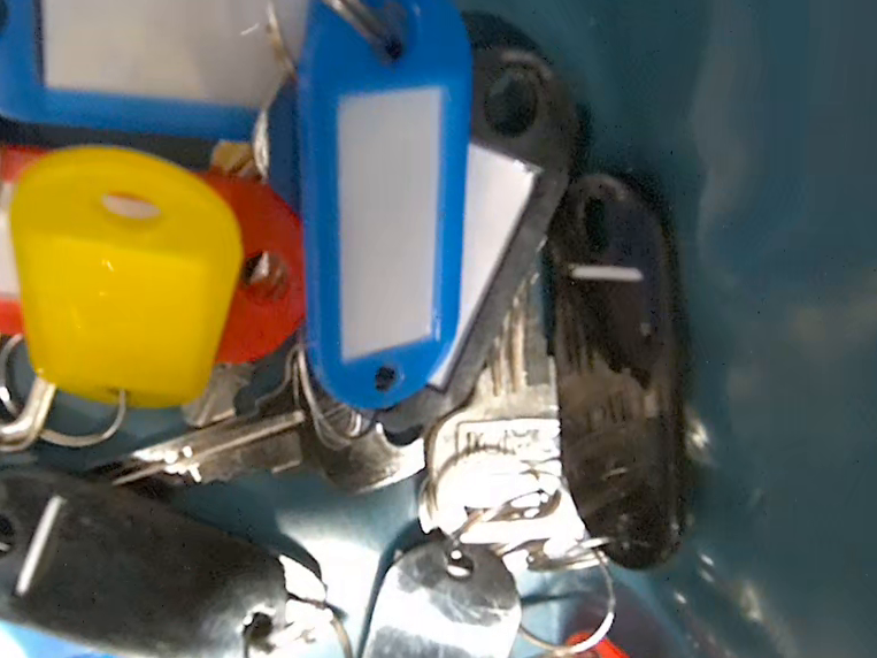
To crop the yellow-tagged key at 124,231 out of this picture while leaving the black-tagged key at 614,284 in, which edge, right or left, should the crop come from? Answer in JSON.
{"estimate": "left"}
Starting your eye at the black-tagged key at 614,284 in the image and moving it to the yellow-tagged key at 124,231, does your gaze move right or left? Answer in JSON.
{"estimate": "left"}
